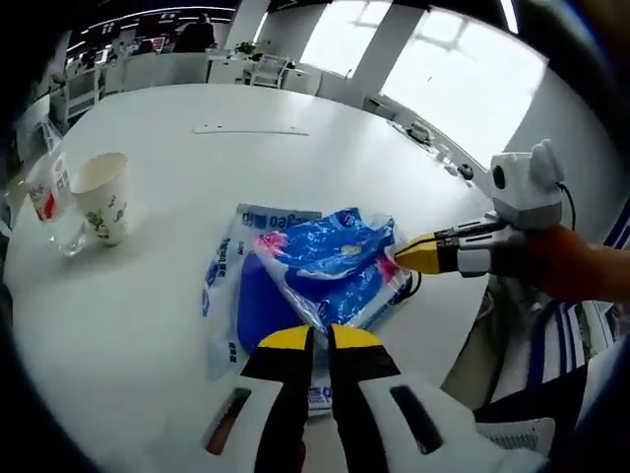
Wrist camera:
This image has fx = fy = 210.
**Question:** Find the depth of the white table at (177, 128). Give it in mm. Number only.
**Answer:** 319

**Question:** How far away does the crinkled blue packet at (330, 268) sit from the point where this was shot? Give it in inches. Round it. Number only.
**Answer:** 6

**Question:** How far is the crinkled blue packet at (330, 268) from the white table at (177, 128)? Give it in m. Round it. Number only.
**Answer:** 0.43

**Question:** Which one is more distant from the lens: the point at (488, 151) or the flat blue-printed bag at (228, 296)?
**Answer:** point at (488, 151)

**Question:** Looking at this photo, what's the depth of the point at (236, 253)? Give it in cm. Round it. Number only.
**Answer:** 19

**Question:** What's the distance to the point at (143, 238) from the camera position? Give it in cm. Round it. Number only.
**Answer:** 16

